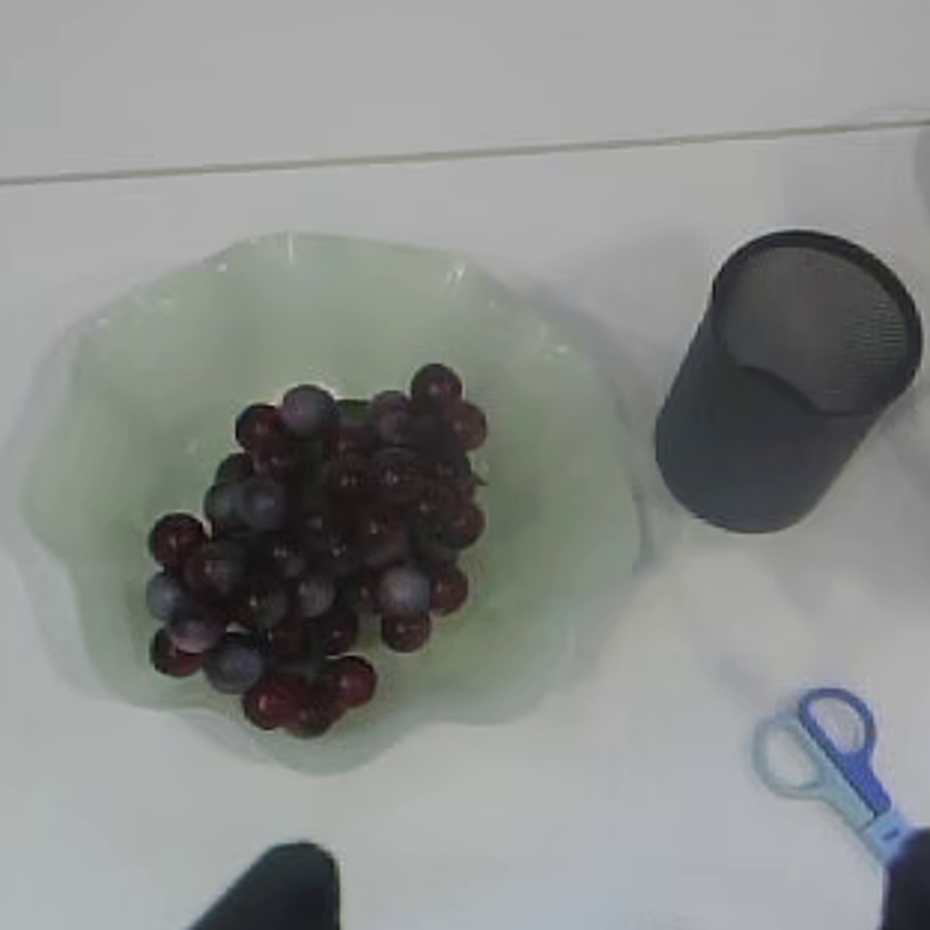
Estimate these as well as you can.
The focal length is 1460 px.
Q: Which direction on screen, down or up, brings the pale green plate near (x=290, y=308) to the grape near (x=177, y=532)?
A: down
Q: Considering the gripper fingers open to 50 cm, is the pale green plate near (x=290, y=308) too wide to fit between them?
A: no
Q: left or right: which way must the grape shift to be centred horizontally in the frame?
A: right
